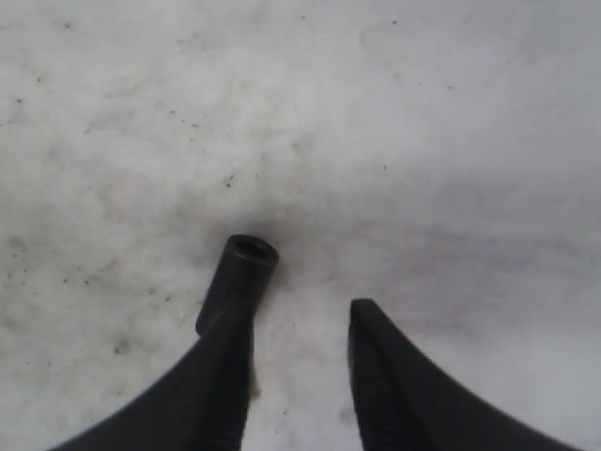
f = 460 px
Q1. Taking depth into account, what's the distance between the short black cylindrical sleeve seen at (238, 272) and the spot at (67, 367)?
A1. 3.3 inches

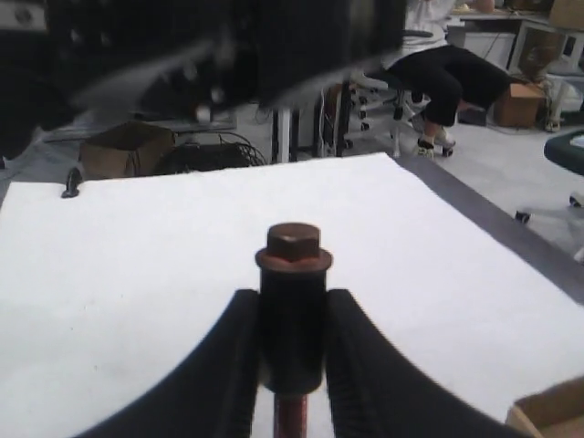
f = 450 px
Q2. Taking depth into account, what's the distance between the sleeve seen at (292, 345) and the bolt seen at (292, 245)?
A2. 1.0 inches

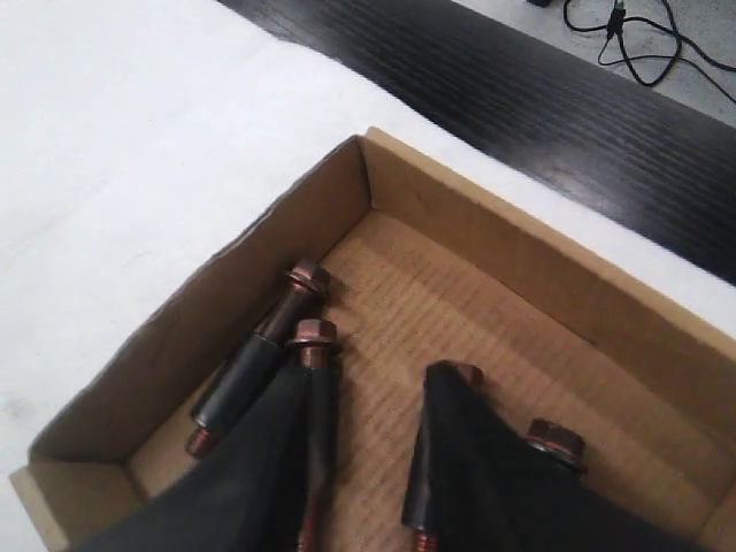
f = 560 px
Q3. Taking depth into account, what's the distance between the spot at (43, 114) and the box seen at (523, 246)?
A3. 9.8 inches

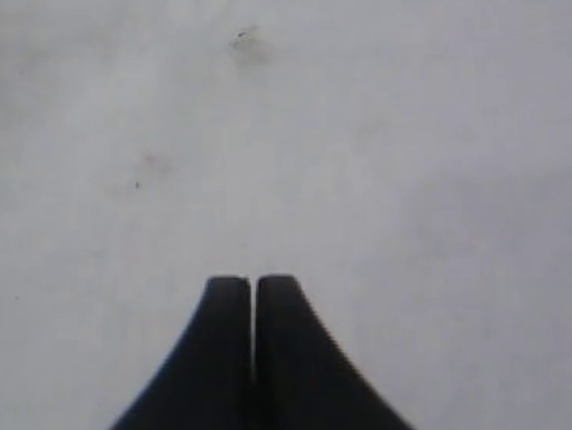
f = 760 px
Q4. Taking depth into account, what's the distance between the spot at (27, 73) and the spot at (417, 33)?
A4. 6.0 inches

